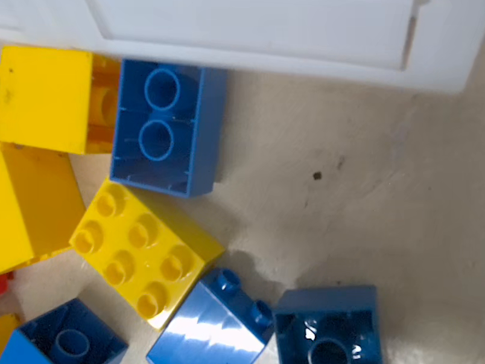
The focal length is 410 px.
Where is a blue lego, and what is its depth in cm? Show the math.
Pixel: (166, 146)
Opposite edges: (115, 124), (219, 135)
Size in pixels = sqrt((219 - 115)^2 + (135 - 124)^2) = 105 px
True size ≈ 3.7 cm
Distance from the camera = focal length * true size / size in pixels = 410 * 3.7 / 105 = 14.4 cm
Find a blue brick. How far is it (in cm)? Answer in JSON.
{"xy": [66, 340], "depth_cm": 16.7}
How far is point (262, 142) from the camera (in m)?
0.152
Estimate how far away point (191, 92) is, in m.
0.141
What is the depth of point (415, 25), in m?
0.098
